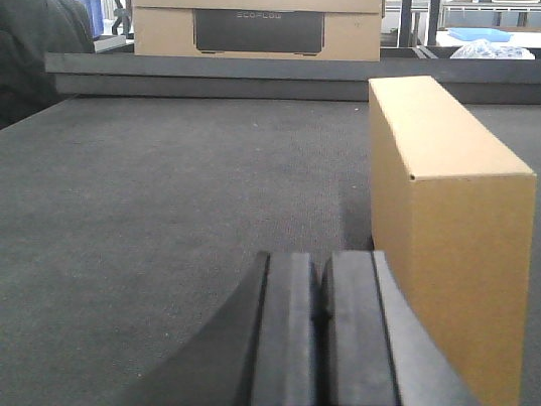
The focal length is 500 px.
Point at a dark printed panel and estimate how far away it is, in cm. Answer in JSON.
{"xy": [259, 31], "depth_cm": 93.8}
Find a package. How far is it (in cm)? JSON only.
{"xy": [448, 216], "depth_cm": 21.7}
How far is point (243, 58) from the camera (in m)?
0.926
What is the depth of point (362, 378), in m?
0.075
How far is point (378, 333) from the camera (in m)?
0.085
